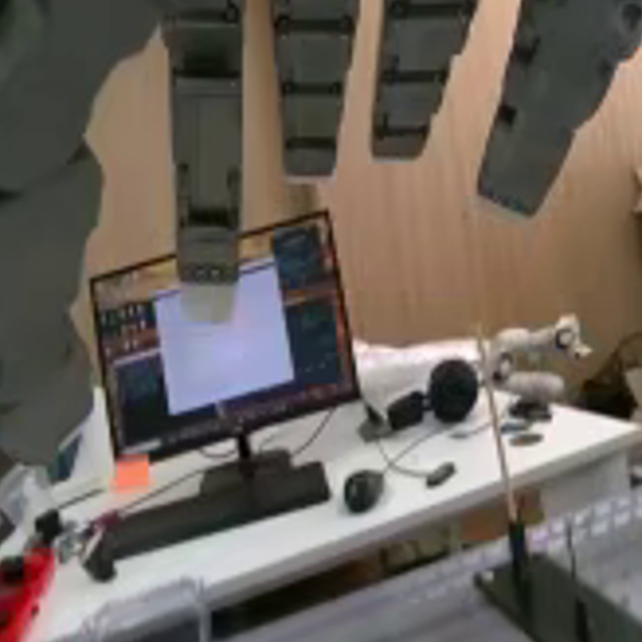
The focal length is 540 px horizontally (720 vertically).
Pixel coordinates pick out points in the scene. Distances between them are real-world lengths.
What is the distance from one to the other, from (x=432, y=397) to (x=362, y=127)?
1778mm

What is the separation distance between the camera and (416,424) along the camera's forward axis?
1193mm

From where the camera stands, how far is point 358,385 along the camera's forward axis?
114.4cm

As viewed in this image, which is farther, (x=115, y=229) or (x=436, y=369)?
(x=115, y=229)

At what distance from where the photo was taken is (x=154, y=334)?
44.06 inches

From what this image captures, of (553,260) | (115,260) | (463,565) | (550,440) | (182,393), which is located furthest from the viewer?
(553,260)

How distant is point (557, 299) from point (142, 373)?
2572 mm

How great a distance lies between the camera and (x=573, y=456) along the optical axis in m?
0.885

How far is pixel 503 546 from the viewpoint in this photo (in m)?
0.530

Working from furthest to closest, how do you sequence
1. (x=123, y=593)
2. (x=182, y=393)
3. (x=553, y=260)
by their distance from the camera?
1. (x=553, y=260)
2. (x=182, y=393)
3. (x=123, y=593)

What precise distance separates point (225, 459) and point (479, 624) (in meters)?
0.915

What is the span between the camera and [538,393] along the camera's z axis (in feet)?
8.839

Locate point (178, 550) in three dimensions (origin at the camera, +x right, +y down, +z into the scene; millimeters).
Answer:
(-241, 291, 877)

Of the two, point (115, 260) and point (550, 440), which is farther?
point (115, 260)

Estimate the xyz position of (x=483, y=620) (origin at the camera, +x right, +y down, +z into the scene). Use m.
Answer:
(0.131, 0.183, 0.435)

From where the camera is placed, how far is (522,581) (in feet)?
1.515

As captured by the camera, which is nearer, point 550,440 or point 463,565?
point 463,565

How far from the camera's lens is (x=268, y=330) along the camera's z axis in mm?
1139

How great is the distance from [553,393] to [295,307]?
1968 mm

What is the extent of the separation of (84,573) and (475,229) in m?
2.453

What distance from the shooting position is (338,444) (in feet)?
3.947

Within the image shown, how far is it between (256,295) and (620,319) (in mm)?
2735

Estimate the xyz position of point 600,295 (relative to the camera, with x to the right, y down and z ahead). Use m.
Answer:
(1.567, -0.104, 3.137)
